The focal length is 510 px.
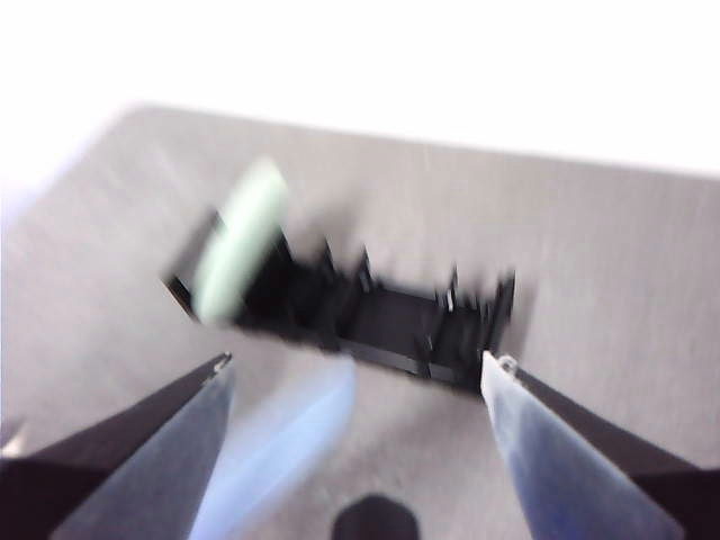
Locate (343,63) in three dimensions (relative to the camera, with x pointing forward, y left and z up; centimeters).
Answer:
(78.9, 3.9, 31.8)

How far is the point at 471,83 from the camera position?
0.73 meters

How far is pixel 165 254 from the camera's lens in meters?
0.76

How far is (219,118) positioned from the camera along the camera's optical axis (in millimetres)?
942

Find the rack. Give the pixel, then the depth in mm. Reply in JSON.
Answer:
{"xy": [371, 314], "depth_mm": 630}

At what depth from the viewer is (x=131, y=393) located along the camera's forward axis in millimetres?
619

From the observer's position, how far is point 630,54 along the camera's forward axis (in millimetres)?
615

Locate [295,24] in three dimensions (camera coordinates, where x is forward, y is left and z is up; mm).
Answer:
(764, 111, 366)

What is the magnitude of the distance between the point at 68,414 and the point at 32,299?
0.719ft

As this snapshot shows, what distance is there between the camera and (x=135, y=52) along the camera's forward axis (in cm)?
93.0

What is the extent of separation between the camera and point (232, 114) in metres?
0.95

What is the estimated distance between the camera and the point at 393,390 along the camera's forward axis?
0.57 metres

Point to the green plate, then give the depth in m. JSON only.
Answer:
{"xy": [239, 239], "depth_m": 0.547}

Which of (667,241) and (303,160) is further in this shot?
(303,160)

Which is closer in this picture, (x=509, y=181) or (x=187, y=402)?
(x=187, y=402)

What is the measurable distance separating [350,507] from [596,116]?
0.59 metres

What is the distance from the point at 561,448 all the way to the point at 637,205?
2.227ft

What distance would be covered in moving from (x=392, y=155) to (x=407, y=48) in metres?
0.16
